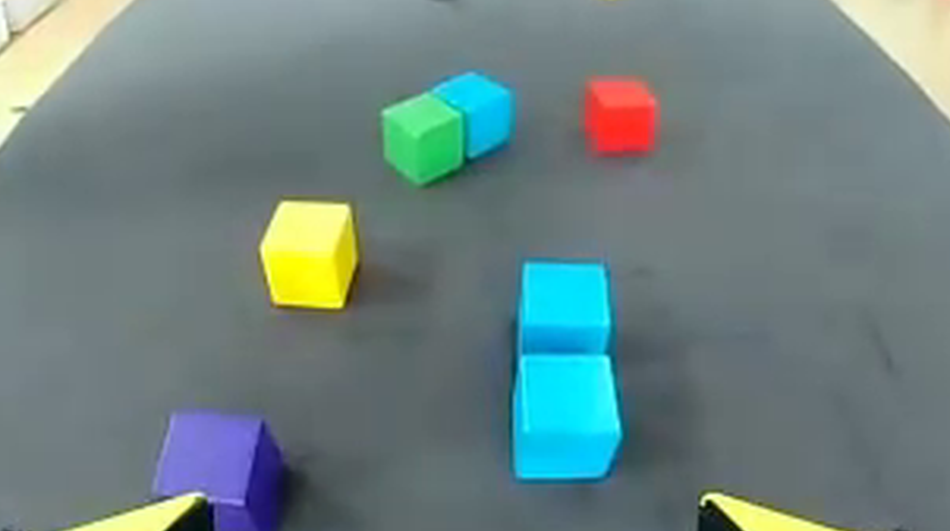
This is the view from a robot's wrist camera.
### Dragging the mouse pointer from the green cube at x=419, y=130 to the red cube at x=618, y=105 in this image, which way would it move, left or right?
right

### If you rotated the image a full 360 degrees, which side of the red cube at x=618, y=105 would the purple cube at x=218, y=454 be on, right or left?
left

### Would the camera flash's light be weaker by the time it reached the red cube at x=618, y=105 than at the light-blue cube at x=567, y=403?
yes

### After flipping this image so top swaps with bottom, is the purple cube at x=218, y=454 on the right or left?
left

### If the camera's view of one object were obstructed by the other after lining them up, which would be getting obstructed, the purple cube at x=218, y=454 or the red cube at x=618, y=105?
the red cube

